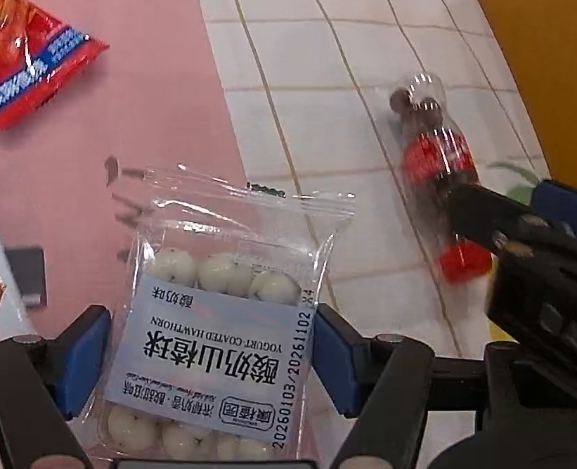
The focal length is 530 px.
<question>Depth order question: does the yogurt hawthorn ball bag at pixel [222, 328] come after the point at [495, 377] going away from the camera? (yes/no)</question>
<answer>Yes.</answer>
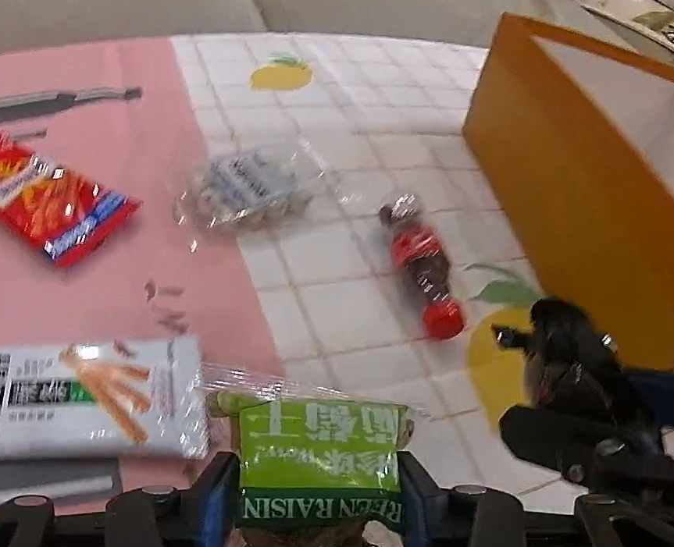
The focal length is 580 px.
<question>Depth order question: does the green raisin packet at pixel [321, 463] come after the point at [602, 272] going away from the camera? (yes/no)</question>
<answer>No.</answer>
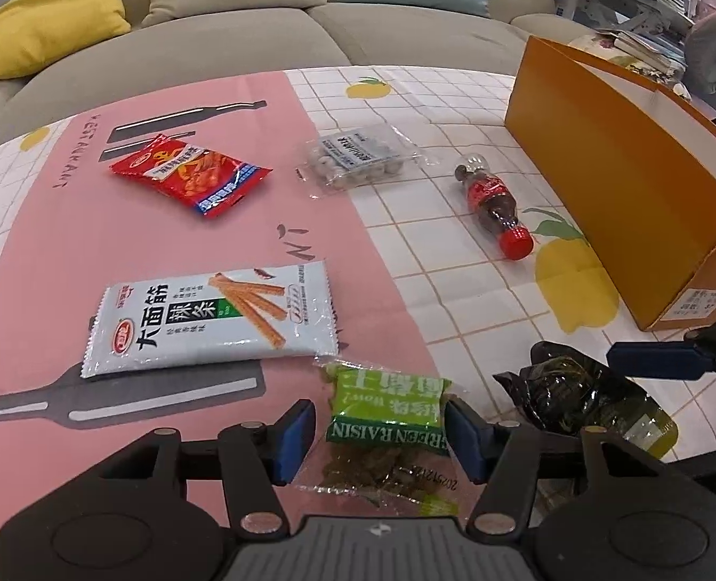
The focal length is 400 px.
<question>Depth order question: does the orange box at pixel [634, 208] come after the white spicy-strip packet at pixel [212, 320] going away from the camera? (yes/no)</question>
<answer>Yes.</answer>
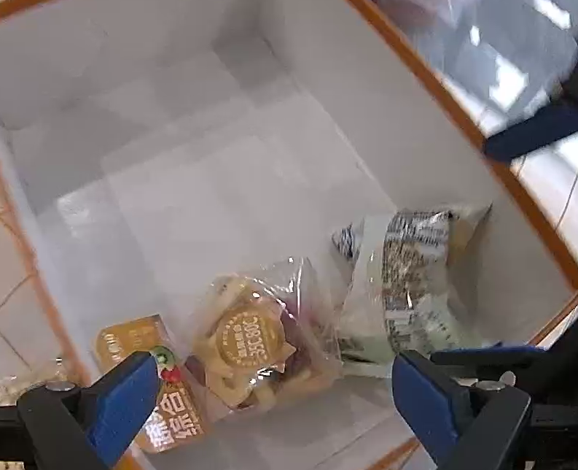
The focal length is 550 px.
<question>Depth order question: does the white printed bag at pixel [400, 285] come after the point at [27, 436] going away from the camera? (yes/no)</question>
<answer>Yes.</answer>
